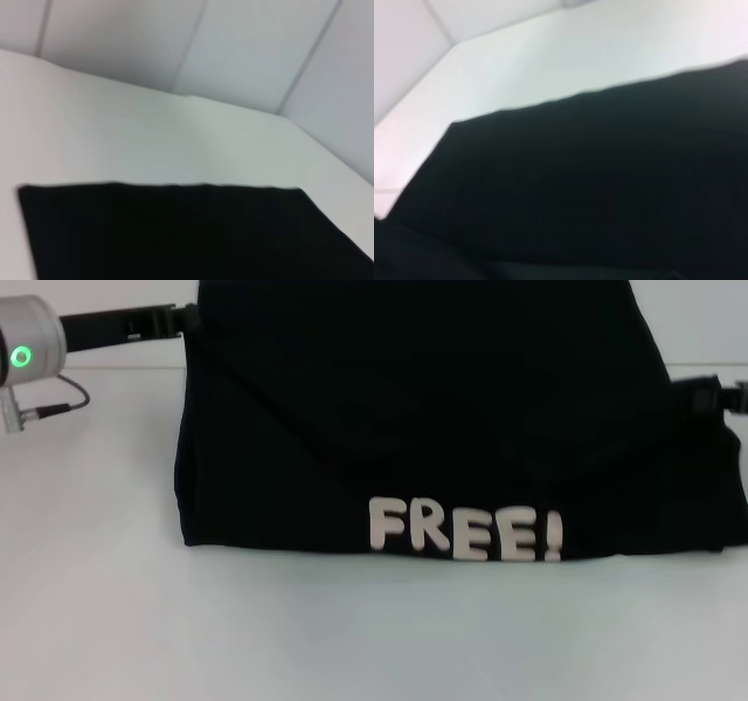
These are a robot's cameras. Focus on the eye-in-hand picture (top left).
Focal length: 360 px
[INFO] the pale panelled wall near (233,52) observed depth: 91.0 cm.
[INFO] the spot at pixel (164,82) observed depth: 85.2 cm.
[INFO] the spot at pixel (237,96) observed depth: 100.1 cm.
[INFO] the spot at pixel (35,210) observed depth: 38.3 cm.
[INFO] the spot at pixel (174,206) observed depth: 48.5 cm.
[INFO] the spot at pixel (97,111) observed depth: 62.7 cm.
[INFO] 3D dist the pale panelled wall near (233,52) to the spot at pixel (35,210): 67.2 cm.
[INFO] camera-to-spot at pixel (63,45) distance: 70.2 cm.
